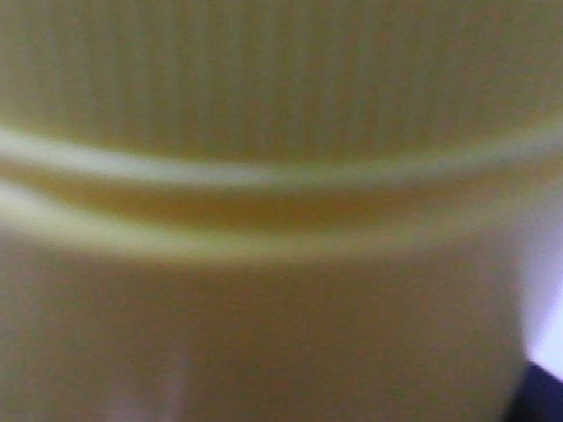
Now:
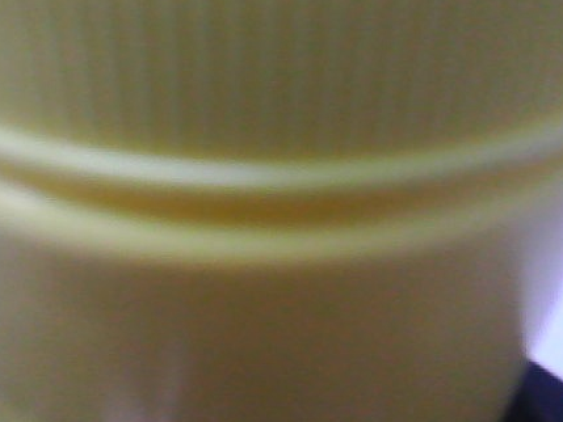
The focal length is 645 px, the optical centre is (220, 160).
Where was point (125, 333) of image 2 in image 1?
moved
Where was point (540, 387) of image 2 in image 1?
on the gripper
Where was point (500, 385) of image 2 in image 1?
on the gripper
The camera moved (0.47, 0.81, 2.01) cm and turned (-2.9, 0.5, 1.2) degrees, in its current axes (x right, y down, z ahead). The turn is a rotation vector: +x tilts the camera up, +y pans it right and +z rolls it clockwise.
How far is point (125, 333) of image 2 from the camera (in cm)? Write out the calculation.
Match in image 1: it moved, so can't triangulate
Estimated depth: about 7.4 cm
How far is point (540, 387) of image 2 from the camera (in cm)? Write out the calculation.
Match in image 1: it moves with the camera, so can't triangulate
Estimated depth: about 6.8 cm
